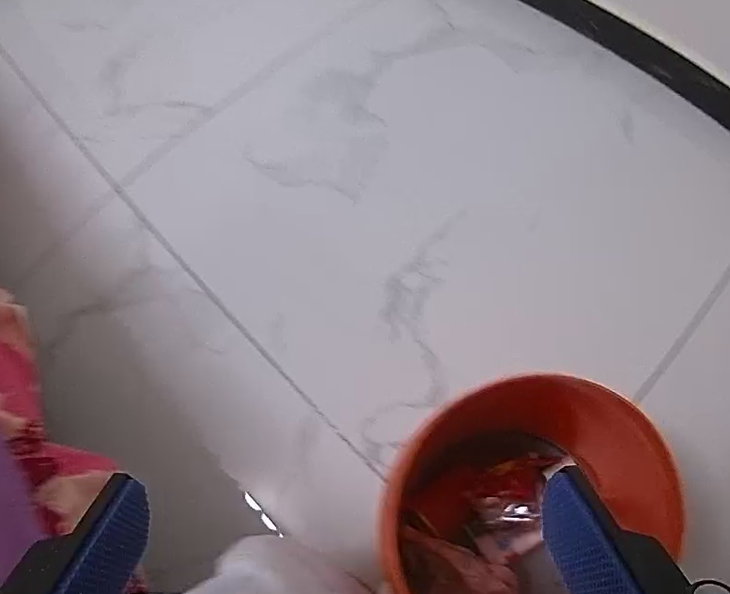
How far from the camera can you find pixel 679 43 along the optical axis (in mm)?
786

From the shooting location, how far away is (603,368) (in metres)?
0.662

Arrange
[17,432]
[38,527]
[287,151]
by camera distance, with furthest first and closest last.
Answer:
[287,151], [17,432], [38,527]

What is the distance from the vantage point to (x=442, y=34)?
94.0 cm

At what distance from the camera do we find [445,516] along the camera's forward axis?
0.545 metres

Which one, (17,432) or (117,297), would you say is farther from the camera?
(117,297)

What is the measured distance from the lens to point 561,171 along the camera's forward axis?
0.789 meters

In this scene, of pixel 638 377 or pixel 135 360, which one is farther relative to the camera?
pixel 135 360

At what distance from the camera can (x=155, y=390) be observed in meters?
0.716

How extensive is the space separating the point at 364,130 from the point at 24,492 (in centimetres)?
69.2

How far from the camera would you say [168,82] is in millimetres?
973

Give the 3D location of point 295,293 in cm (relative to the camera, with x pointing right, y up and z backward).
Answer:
(-9.0, 0.4, -75.0)

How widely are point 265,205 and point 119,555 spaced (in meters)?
0.753

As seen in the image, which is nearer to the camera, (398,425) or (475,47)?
(398,425)

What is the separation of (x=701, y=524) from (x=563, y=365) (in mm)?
267

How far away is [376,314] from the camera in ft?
2.381

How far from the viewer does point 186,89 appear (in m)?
0.954

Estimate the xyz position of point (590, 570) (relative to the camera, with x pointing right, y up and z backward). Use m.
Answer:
(0.040, -0.047, -0.087)

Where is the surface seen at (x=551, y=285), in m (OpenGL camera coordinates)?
(0.238, 0.017, -0.716)

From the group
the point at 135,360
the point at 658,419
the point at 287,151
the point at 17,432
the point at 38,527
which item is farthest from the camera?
the point at 287,151

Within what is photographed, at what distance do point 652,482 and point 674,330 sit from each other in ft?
1.141

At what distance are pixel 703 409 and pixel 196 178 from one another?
788 millimetres

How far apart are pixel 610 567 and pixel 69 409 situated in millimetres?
788
